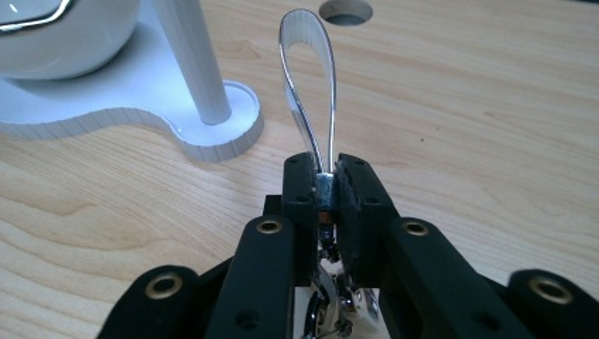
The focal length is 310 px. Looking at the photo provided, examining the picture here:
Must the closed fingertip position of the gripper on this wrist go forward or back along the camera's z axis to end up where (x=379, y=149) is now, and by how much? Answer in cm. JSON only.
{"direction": "forward", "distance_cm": 8.2}

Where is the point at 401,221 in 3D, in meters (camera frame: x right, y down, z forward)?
(0.026, 0.013, 0.077)

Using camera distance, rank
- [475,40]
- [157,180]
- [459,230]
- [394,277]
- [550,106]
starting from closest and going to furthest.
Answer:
[394,277]
[459,230]
[157,180]
[550,106]
[475,40]

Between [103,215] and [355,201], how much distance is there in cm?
15.8

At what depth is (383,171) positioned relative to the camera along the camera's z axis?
185 mm

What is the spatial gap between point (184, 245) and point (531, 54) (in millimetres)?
289

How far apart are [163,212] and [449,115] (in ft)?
0.634

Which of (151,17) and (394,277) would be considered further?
(151,17)

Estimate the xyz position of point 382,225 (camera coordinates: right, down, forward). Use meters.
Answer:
(0.021, 0.014, 0.079)

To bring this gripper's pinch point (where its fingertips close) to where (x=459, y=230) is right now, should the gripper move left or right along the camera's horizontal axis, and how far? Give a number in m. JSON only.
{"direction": "right", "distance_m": 0.077}

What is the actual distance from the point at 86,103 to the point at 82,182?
0.058 metres

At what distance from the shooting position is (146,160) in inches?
7.72

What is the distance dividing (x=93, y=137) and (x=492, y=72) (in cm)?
29.2

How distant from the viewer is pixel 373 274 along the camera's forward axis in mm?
81

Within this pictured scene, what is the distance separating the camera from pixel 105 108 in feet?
0.672

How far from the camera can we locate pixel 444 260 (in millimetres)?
62

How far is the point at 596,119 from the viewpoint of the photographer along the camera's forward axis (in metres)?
0.202

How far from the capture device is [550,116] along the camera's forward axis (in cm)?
20.5

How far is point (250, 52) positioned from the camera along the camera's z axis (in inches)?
10.00

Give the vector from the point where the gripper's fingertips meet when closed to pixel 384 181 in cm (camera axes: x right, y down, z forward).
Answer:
(4.2, 0.1, 6.8)

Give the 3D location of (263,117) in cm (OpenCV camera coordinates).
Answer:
(-2.4, -3.5, 21.2)

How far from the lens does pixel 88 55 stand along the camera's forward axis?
0.653 feet

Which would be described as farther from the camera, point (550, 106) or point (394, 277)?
point (550, 106)

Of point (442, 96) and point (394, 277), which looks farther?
point (442, 96)

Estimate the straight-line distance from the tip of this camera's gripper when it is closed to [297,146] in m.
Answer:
0.089

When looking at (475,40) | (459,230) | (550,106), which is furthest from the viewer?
(475,40)

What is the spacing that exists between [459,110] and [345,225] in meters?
0.165
